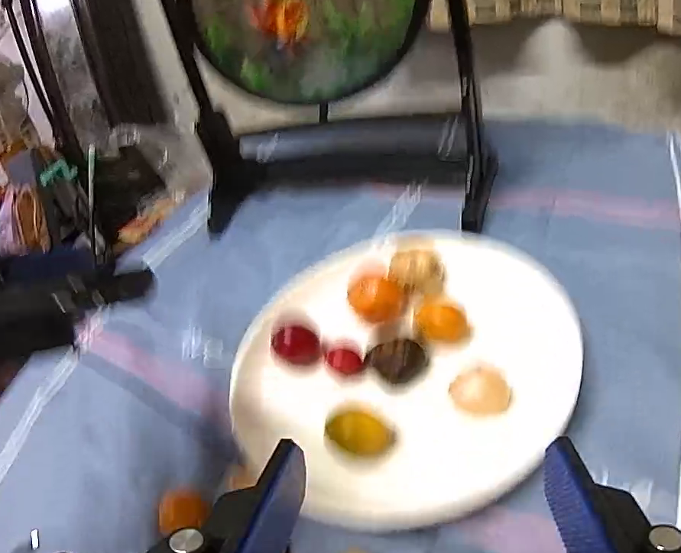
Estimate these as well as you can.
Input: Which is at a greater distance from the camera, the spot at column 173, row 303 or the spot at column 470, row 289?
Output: The spot at column 173, row 303.
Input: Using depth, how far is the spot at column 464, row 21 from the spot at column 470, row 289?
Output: About 0.253 m.
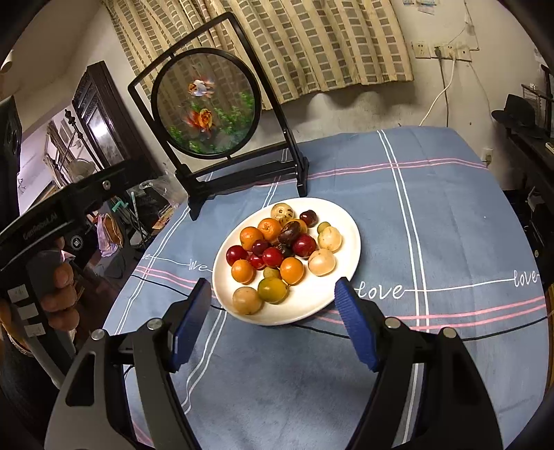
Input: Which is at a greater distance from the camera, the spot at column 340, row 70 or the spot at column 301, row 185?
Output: The spot at column 340, row 70.
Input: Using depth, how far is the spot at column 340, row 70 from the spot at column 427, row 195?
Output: About 0.734 m.
